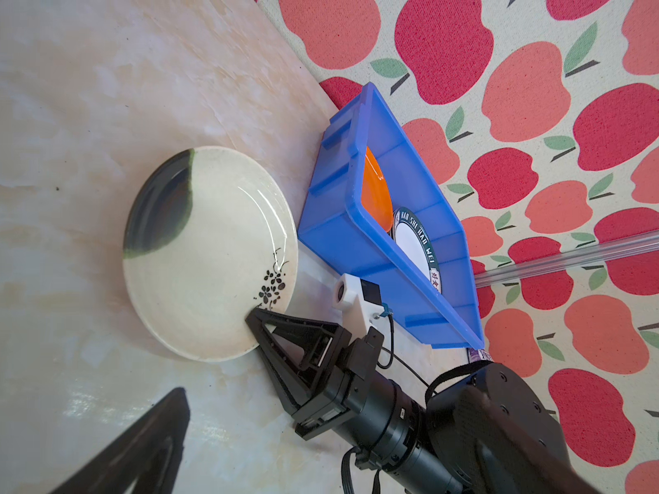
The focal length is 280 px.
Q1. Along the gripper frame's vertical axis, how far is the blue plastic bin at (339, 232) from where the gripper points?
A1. Shift 36 mm down.

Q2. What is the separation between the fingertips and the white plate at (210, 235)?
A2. It measures 182 mm.

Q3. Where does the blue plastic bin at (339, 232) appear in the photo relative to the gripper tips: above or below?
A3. The blue plastic bin at (339, 232) appears above the gripper tips in the photo.

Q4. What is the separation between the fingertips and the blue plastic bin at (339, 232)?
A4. It measures 210 mm.

